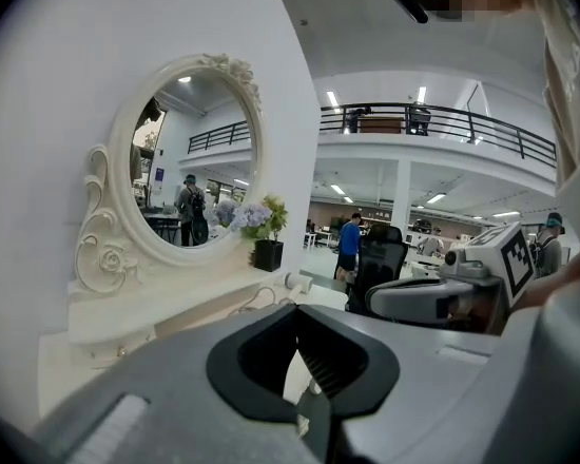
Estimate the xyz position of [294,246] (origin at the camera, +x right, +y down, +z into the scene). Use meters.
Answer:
(0.033, 0.102, 1.134)

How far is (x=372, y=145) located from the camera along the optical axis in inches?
98.48

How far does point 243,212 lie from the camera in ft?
1.704

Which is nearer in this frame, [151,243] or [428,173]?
[151,243]

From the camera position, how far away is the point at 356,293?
57.45 inches

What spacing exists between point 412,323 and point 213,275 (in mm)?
574

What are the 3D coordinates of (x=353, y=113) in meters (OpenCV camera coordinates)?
(1.366, -2.591, 2.814)

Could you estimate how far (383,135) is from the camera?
2.356m

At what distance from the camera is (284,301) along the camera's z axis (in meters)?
0.560

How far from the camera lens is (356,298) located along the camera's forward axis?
1.363 metres

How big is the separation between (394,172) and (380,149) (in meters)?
0.903

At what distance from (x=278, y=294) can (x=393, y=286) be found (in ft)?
1.872

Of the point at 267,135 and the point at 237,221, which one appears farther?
the point at 267,135

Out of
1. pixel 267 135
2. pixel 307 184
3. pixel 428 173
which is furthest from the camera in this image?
pixel 428 173

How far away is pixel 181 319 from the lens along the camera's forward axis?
37.6cm

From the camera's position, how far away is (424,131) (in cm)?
220.0

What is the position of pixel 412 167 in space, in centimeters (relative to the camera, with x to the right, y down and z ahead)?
(233.3, -123.4, 242.1)

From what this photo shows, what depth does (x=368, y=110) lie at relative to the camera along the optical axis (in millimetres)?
2697

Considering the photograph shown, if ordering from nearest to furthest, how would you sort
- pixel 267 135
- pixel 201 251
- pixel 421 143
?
1. pixel 201 251
2. pixel 267 135
3. pixel 421 143

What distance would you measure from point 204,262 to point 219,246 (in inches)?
3.16

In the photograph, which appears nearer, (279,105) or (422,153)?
(279,105)

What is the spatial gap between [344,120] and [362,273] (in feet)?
10.432

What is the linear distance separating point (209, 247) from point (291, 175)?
620mm
